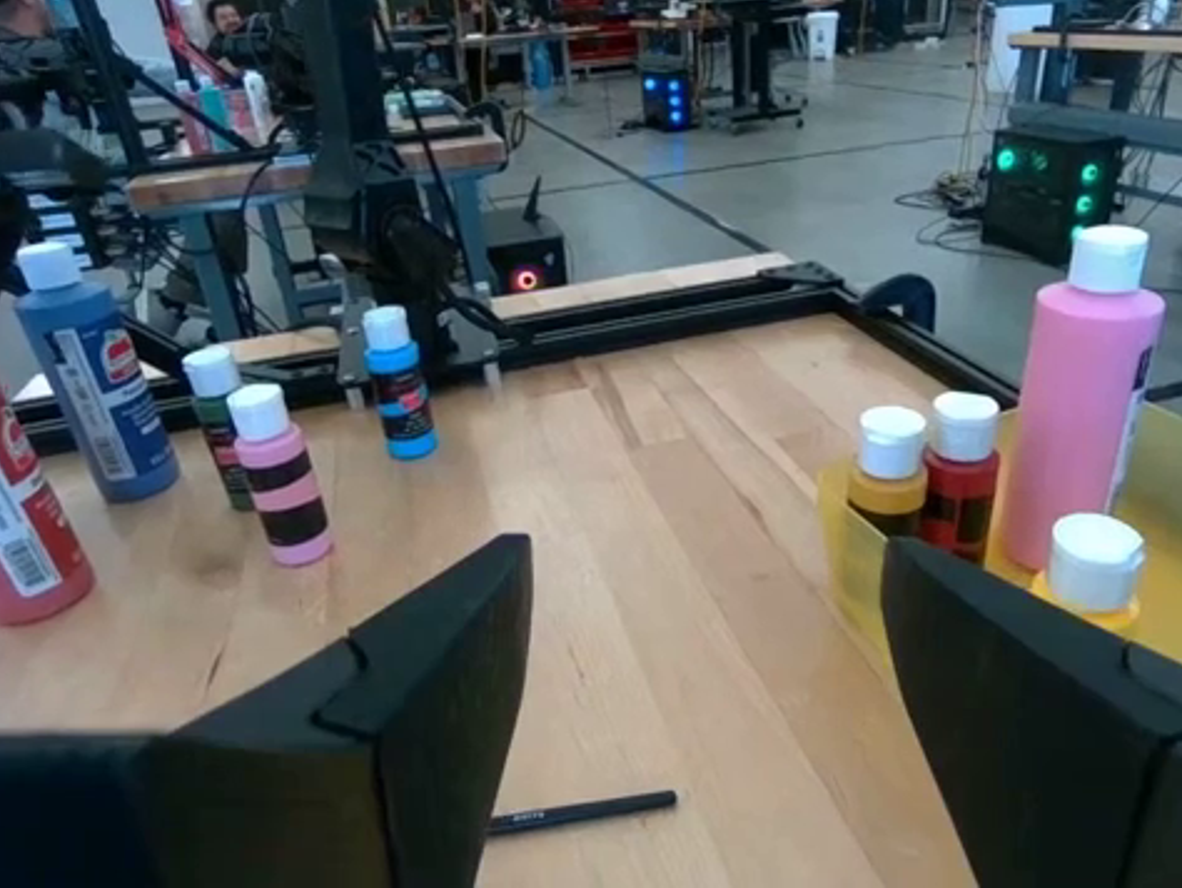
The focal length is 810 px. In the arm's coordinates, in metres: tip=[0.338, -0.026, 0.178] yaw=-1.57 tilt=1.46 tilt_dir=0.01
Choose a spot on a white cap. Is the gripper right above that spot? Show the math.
White cap: at (1095, 562)
Going straight down, the gripper lands: below the picture
Gap right in the picture ~ 0.126 m
Gap up in the picture ~ 0.121 m
Picture right, in the arm's axes = (cos(yaw), sin(yaw)) = (cos(-1.57), sin(-1.57)) = (0.001, -1.000)
Picture up, in the arm's axes = (-sin(yaw), cos(yaw)) = (1.000, 0.001)
Move = gap right * picture right + gap up * picture up = 0.126 * (0.001, -1.000) + 0.121 * (1.000, 0.001) = (0.121, -0.126) m
Goal = tip + move = (0.338, -0.026) + (0.121, -0.126) = (0.459, -0.152) m
Distance to move = sqrt(0.121**2 + (-0.126)**2) = 0.175 m
Lined up (within 0.02 m)? 0.175 >= 0.02, so no
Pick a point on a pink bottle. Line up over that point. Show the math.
Pink bottle: at (1100, 315)
Going straight down, the gripper lands: below the picture
Gap right in the picture ~ 0.174 m
Gap up in the picture ~ 0.228 m
Picture right, in the arm's axes = (cos(yaw), sin(yaw)) = (cos(-1.57), sin(-1.57)) = (0.001, -1.000)
Picture up, in the arm's axes = (-sin(yaw), cos(yaw)) = (1.000, 0.001)
Move = gap right * picture right + gap up * picture up = 0.174 * (0.001, -1.000) + 0.228 * (1.000, 0.001) = (0.228, -0.174) m
Goal = tip + move = (0.338, -0.026) + (0.228, -0.174) = (0.566, -0.200) m
Distance to move = sqrt(0.228**2 + (-0.174)**2) = 0.287 m
Already lined up (within 0.02 m)? 0.287 >= 0.02, so no
